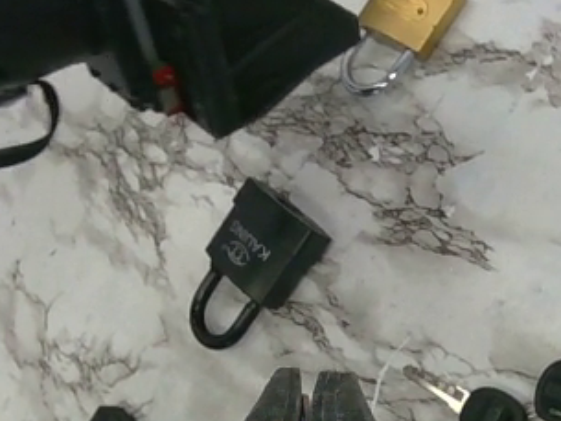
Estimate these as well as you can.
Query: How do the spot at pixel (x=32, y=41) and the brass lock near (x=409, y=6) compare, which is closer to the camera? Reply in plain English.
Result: Looking at the spot at pixel (x=32, y=41) and the brass lock near (x=409, y=6), the camera sits closer to the spot at pixel (x=32, y=41).
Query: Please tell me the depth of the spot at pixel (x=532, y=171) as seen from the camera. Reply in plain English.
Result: Looking through the camera, the spot at pixel (x=532, y=171) is about 33 cm away.
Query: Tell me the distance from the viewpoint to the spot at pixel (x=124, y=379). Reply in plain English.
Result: The camera sees the spot at pixel (x=124, y=379) at a depth of 43 cm.
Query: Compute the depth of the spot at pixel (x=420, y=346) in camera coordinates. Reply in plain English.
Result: The depth of the spot at pixel (x=420, y=346) is 33 cm.
